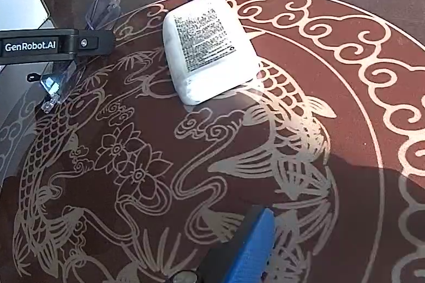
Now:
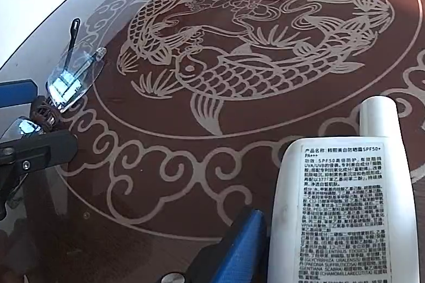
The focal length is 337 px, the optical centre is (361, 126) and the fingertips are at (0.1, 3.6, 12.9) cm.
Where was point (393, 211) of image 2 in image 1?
out of view
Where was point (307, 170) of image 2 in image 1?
out of view
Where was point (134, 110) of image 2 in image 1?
out of view
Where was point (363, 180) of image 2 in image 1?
out of view
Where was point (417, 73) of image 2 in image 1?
out of view
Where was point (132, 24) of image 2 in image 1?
[22, 179]
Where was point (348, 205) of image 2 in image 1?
out of view
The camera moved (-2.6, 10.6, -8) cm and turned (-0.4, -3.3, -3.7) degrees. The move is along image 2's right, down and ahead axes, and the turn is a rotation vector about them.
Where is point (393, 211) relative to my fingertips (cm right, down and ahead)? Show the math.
Same point in image 1: out of view, so can't triangulate
Depth by eye: about 11.1 cm
Right of the camera = (x - centre x) * depth / focal length = (393 - 361) * 11.1 / 337 = 1.1 cm
Down from the camera = (y - centre y) * depth / focal length = (211 - 126) * 11.1 / 337 = 2.8 cm
From the fingertips = (right, down, depth) - fingertips = (1.1, 2.8, 11.1) - (0.1, 3.6, 12.9) = (1.0, -0.8, -1.8) cm
Between the fingers? maybe
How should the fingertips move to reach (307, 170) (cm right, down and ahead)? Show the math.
Same point in image 1: out of view, so can't triangulate
Depth by eye: about 12.1 cm
Right of the camera = (x - centre x) * depth / focal length = (307 - 361) * 12.1 / 337 = -1.9 cm
Down from the camera = (y - centre y) * depth / focal length = (170 - 126) * 12.1 / 337 = 1.6 cm
From the fingertips = (right, down, depth) - fingertips = (-1.9, 1.6, 12.1) - (0.1, 3.6, 12.9) = (-2.0, -2.0, -0.8) cm
Between the fingers? no
